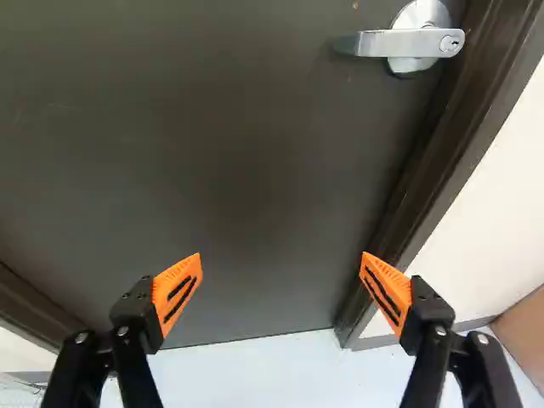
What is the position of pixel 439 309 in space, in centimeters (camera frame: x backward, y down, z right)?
(-10.9, 5.3, 8.7)

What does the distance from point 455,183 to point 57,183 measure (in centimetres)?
67.5

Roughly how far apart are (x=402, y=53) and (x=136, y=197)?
459 mm

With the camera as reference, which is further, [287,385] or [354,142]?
[287,385]

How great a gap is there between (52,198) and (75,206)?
0.04 metres

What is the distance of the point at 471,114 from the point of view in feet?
0.90

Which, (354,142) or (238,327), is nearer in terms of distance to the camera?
(354,142)

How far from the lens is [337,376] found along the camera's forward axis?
31.26 inches

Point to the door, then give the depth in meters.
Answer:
(237, 170), 0.363 meters

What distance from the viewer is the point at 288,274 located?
1.945ft

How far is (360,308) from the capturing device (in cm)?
67.1

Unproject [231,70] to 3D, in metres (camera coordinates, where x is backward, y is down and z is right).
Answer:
(-0.270, -0.190, -0.064)

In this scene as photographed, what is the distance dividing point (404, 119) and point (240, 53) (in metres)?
0.28

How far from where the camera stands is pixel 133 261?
19.37 inches

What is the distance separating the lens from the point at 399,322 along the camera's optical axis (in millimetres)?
120

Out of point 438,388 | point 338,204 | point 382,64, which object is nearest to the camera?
point 438,388

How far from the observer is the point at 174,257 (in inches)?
19.51

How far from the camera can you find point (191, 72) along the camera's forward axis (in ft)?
0.88
